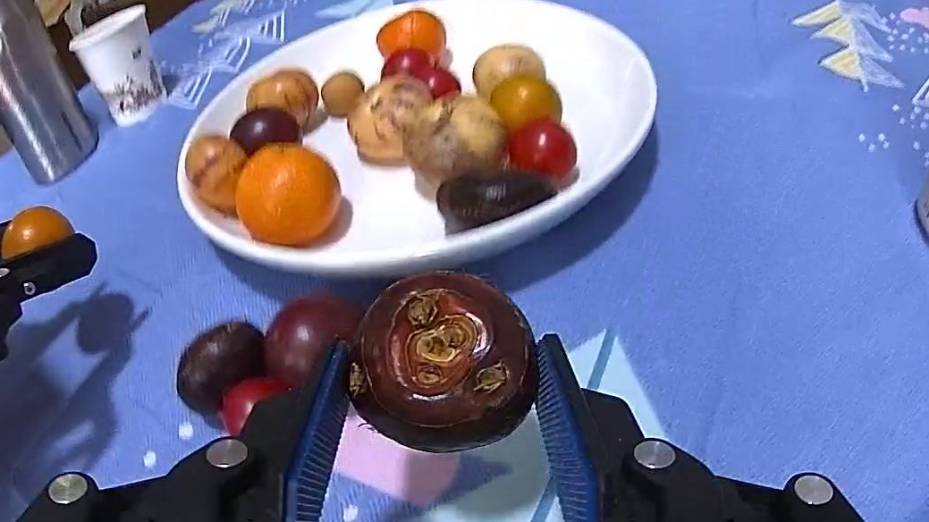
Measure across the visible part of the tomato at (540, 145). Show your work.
Actual size ≈ 3.0 cm
Opposite edges: (510, 137), (576, 156)
Size in the image = √((576 - 510)² + (156 - 137)²) = 69 px
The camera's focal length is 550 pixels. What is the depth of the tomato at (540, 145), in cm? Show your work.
Distance = focal length · actual size / size in the image = 550 · 3.0 / 69 = 23.9 cm
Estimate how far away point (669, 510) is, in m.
0.063
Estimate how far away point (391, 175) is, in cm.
27.7
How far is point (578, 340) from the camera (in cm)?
19.7
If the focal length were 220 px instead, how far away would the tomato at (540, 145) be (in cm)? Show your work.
Distance = focal length · actual size / size in the image = 220 · 3.0 / 69 = 9.6 cm
